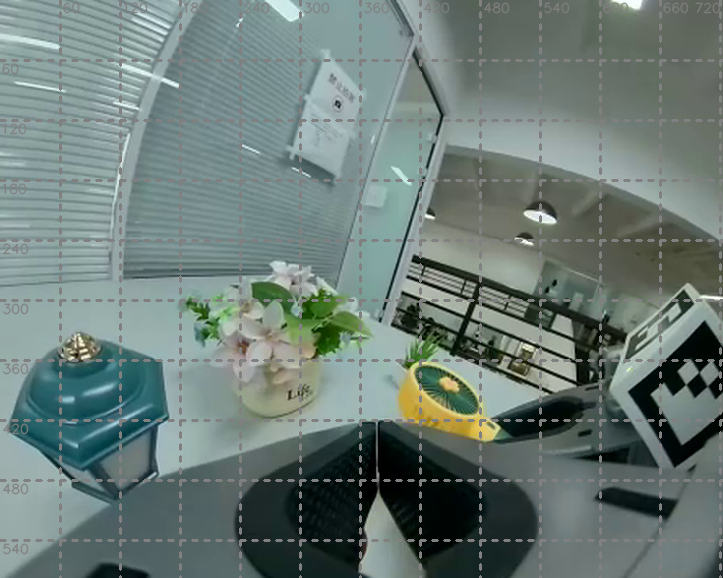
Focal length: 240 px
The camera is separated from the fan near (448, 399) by nineteen centimetres.
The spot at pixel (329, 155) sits one hundred six centimetres from the camera.
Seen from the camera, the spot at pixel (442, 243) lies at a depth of four hundred sixty-two centimetres.
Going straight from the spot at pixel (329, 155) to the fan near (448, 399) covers one hundred fifteen centimetres.
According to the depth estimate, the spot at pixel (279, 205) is ninety-six centimetres from the camera.
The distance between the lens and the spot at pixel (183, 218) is sixty-six centimetres.
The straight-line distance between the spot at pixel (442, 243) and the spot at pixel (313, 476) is four hundred ninety-two centimetres.
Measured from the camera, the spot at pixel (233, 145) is seventy-one centimetres away.
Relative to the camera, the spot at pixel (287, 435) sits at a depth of twenty-seven centimetres.
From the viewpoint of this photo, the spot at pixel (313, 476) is six centimetres away.
